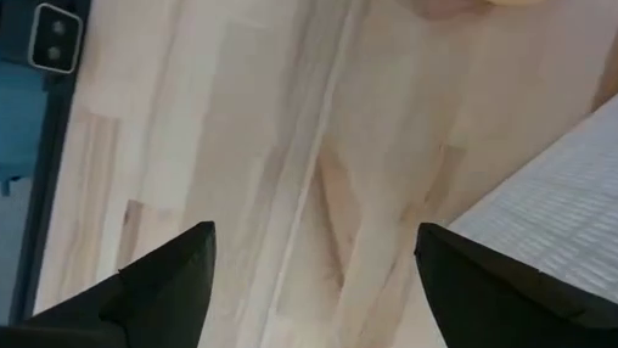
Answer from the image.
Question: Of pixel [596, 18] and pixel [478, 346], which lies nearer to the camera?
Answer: Pixel [478, 346].

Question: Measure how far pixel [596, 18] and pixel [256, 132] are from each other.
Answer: 10.2 inches.

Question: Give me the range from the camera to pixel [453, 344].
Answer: 3.5 inches.

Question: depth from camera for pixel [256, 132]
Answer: 12.0 inches.

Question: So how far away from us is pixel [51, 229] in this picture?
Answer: 12.5 inches.

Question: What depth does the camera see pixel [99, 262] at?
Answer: 12.6 inches.

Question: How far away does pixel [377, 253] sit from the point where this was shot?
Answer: 12.3 inches.

